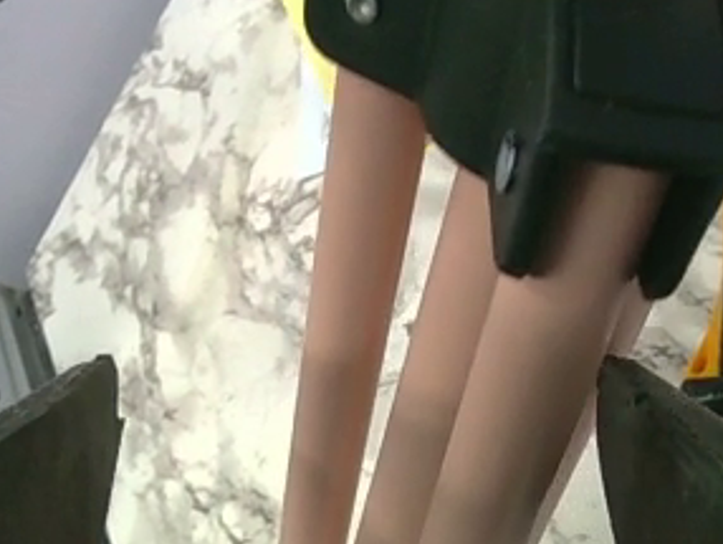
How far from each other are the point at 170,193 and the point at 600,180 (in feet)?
1.928

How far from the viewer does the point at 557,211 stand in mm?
100

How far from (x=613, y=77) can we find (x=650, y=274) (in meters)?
0.025

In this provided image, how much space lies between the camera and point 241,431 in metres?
0.482

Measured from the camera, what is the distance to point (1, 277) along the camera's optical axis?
35.19 inches

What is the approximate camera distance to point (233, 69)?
65.6 cm

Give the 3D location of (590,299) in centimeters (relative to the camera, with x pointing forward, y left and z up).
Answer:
(10.8, -2.5, -0.3)

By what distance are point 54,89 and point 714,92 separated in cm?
81.5

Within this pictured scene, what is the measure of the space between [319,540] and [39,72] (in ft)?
2.422

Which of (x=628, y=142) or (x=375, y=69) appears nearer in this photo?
(x=628, y=142)

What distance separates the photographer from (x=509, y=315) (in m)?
0.114

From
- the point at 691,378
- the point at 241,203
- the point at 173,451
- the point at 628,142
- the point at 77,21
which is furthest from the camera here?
the point at 77,21

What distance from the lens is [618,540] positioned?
0.443 feet

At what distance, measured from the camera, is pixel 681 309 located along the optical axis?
303mm

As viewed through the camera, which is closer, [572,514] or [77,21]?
[572,514]

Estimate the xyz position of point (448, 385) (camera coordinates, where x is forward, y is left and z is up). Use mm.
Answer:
(130, -12, -15)

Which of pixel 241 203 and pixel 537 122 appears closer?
pixel 537 122

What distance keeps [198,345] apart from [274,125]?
0.440 feet

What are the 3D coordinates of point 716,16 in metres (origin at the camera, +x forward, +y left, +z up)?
(0.096, -0.035, 0.025)

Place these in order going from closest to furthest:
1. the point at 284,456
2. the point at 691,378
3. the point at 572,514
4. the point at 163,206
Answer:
the point at 691,378
the point at 572,514
the point at 284,456
the point at 163,206

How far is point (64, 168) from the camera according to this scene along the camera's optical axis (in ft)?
2.861

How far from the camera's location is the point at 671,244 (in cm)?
10.4

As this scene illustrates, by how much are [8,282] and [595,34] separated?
87.3cm
